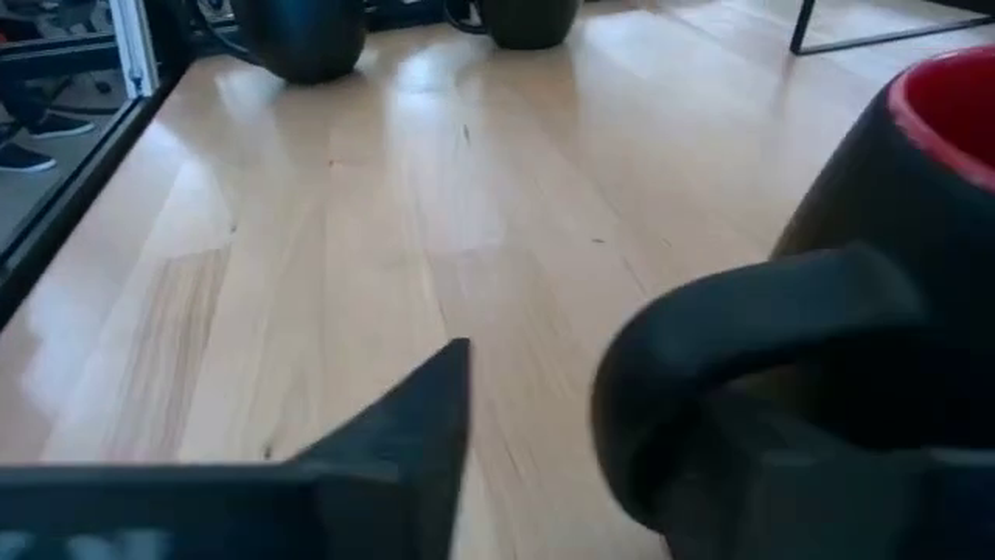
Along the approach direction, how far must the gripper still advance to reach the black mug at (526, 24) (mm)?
Estimated 384 mm.
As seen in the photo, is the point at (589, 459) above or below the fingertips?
In the photo, the point at (589, 459) is below the fingertips.
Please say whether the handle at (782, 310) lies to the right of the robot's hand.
Yes
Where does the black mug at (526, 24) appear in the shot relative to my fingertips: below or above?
In the shot, the black mug at (526, 24) is above the fingertips.
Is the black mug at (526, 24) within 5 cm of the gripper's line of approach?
No
